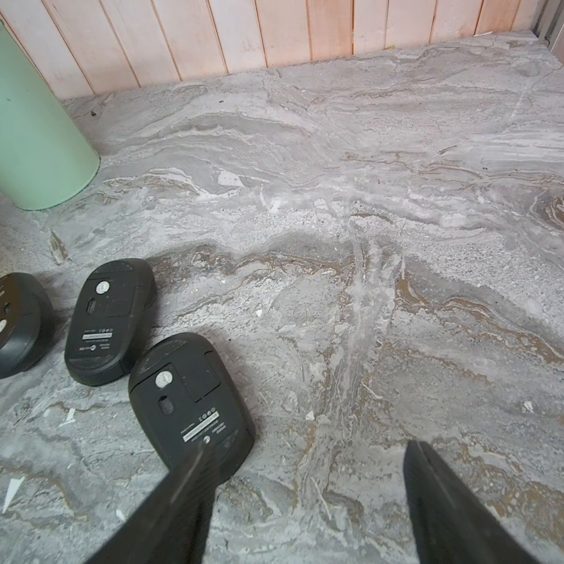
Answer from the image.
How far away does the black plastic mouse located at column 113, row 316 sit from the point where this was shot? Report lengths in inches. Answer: Around 10 inches.
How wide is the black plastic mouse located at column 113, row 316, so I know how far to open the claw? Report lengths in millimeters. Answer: About 60 millimeters, judging by the image.
